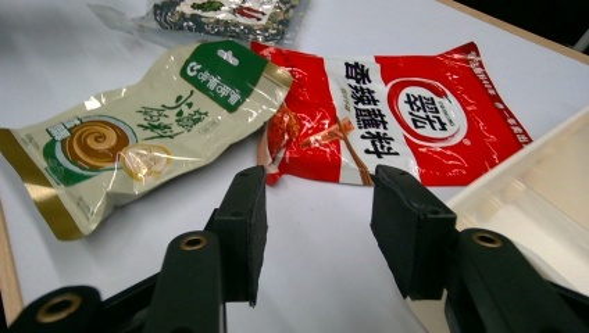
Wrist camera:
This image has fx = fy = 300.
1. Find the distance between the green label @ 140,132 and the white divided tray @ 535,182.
They're about 27.0 cm apart.
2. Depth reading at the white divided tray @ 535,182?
Roughly 20.2 cm.
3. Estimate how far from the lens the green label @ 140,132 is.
Somewhere near 20.7 cm.
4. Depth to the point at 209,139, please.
21.6 cm or so.
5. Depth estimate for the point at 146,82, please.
Depth: 26.2 cm.
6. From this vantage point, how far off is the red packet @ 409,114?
I'd estimate 25.4 cm.
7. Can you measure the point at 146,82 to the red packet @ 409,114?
About 22.8 cm apart.
